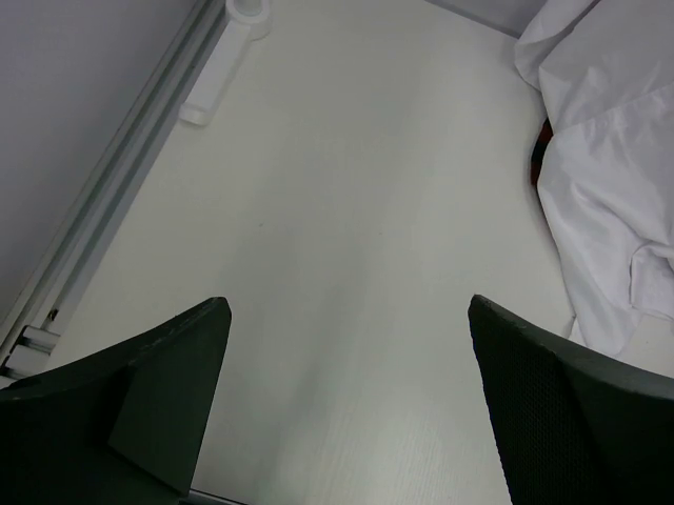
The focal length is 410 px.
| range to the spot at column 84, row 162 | 0.44 metres |
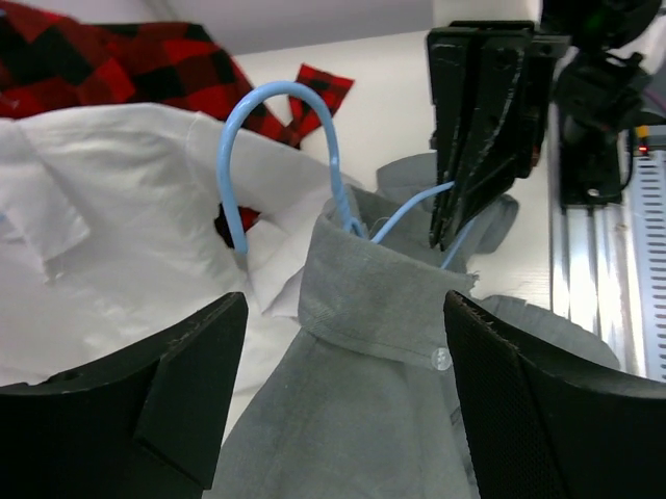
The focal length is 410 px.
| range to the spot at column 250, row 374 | 0.53 metres |
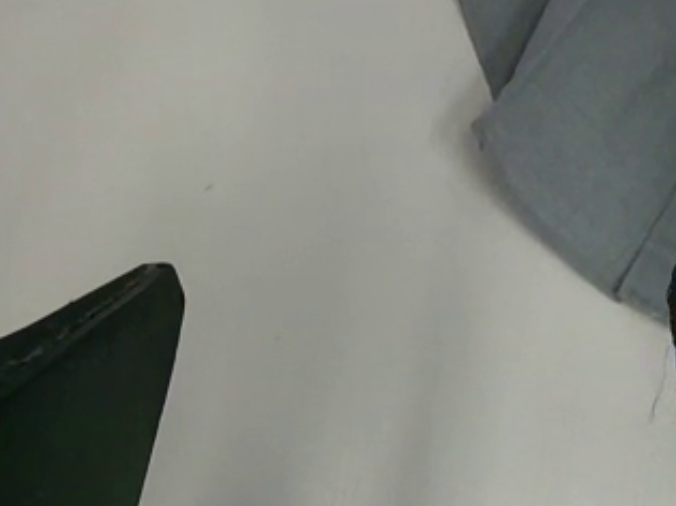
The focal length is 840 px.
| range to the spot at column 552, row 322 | 0.38 metres |
